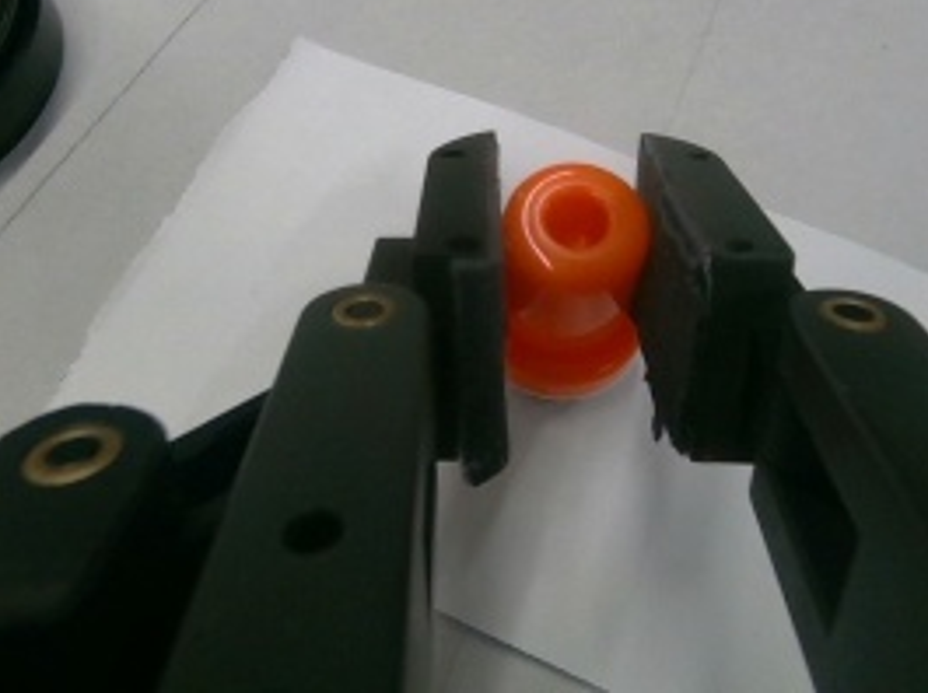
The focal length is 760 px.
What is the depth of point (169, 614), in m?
0.060
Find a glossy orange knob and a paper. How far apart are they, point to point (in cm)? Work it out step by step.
Glossy orange knob: at (572, 211), depth: about 10.2 cm
Paper: at (604, 568), depth: about 10.5 cm
Difference across the image: about 5.0 cm
Depth difference = 10.5 - 10.2 = 0.3 cm
Distance = sqrt(difference across the image^2 + depth difference^2) = sqrt(5.0^2 + 0.3^2) = 5.0 cm
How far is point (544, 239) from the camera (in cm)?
9.8
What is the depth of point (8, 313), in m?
0.112
